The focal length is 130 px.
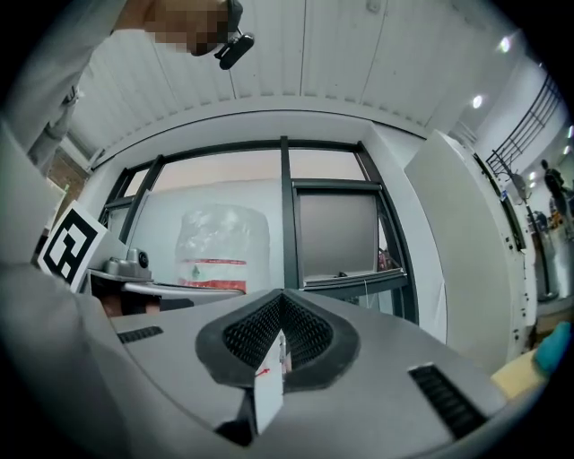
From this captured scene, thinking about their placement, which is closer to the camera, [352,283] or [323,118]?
[352,283]

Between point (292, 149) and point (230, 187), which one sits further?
point (292, 149)

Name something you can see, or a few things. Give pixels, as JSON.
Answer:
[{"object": "dark-framed window", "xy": [284, 225]}]

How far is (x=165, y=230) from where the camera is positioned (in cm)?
98.2

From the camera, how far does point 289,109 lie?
116.0 centimetres

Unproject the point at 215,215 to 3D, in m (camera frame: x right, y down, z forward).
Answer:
(-0.172, -0.023, 0.311)

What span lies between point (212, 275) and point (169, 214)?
123.6cm

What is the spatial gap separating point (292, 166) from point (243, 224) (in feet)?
3.959

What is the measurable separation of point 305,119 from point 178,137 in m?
1.471

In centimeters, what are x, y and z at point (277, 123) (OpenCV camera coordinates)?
(-8.4, -107.0, 122.6)

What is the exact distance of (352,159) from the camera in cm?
145.7

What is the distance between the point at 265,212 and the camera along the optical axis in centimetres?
106.1

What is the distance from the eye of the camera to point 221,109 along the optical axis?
107.3cm

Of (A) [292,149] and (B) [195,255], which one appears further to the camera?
(A) [292,149]

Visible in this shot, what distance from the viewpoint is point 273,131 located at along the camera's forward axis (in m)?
1.307

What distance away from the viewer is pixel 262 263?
0.331 metres

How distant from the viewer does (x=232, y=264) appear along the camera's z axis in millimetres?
273

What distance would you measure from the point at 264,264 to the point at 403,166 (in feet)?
4.363
